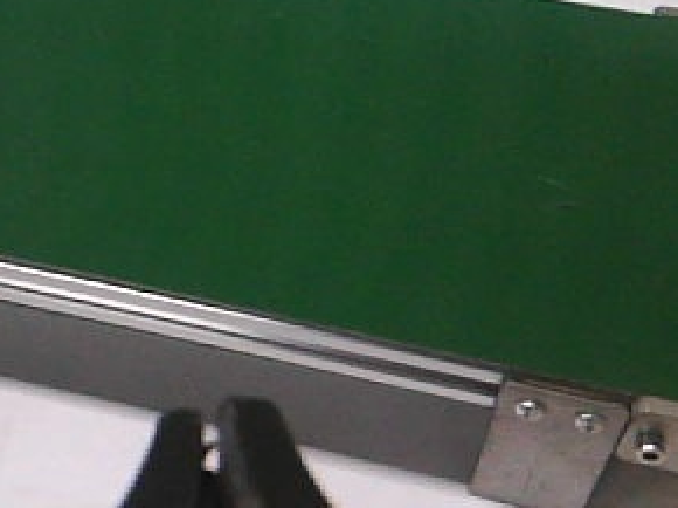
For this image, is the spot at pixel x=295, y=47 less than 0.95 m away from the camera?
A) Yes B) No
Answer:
A
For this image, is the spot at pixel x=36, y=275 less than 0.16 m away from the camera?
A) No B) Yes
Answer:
A
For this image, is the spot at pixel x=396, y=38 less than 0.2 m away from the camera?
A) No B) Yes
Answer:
A
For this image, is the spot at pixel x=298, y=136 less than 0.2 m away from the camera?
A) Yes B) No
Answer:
B
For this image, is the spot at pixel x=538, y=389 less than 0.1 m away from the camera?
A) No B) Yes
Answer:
A
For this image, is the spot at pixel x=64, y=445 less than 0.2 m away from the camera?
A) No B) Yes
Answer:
A
